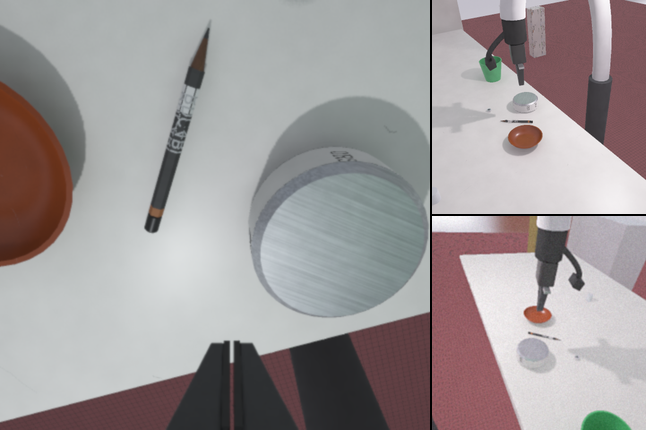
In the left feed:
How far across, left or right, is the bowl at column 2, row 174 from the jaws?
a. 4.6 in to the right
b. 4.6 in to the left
b
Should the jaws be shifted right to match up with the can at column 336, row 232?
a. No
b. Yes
b
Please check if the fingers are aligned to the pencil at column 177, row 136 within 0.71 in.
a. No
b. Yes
a
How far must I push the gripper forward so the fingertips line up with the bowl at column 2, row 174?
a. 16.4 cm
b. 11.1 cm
b
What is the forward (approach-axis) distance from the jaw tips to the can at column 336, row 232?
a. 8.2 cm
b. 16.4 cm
a
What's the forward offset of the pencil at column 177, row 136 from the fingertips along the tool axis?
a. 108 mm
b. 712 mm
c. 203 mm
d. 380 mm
a
